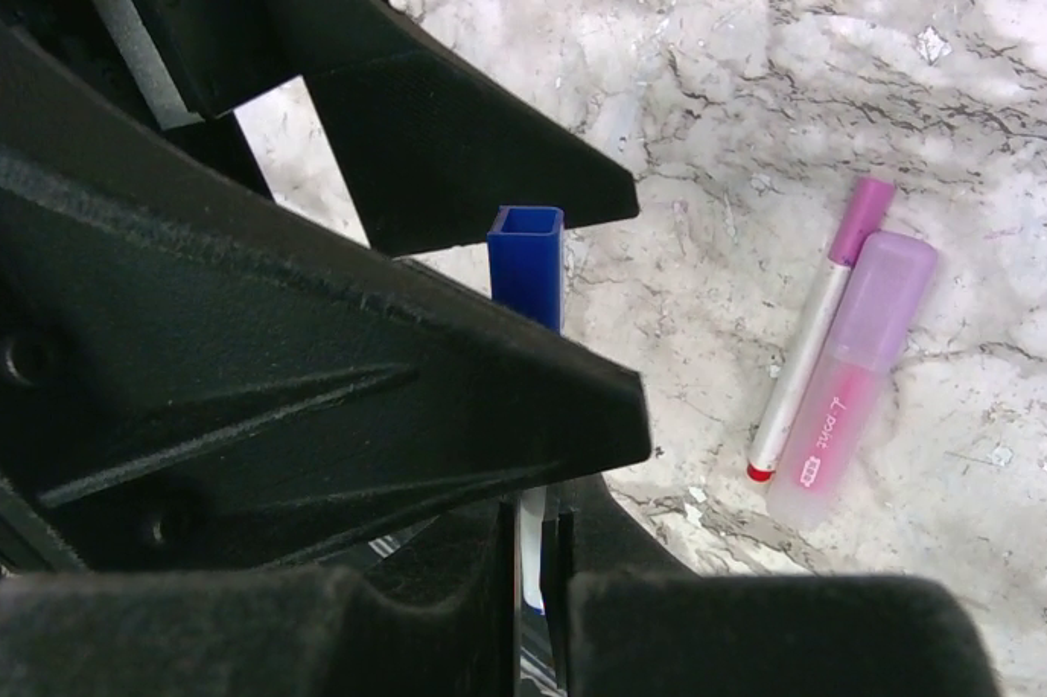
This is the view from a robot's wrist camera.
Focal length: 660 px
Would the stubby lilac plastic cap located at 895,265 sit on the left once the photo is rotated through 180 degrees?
yes
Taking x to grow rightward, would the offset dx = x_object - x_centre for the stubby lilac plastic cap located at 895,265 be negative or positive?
positive
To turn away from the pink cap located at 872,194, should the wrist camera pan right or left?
left
